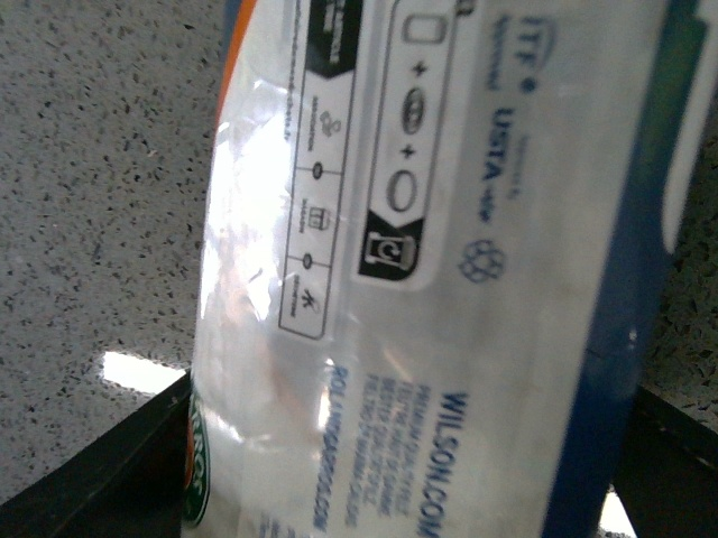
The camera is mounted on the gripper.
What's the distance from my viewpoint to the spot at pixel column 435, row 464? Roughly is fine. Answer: Its depth is about 6 cm.
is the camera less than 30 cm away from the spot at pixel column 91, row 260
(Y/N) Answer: Y
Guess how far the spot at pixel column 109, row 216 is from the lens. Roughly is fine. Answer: Approximately 14 cm.
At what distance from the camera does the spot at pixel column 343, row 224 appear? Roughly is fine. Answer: The spot at pixel column 343, row 224 sits about 6 cm away.
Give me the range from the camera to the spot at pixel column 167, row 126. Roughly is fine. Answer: That's 13 cm.
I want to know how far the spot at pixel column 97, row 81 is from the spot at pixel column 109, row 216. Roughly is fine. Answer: Somewhere around 4 cm.
